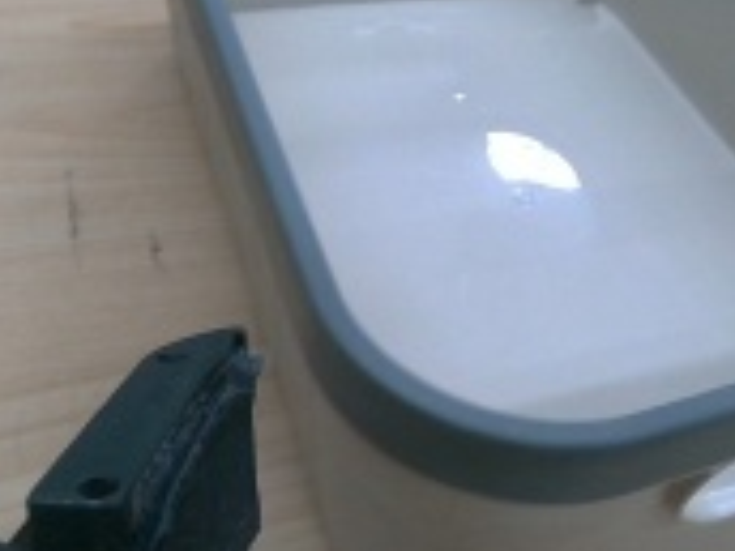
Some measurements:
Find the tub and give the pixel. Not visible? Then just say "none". (711, 151)
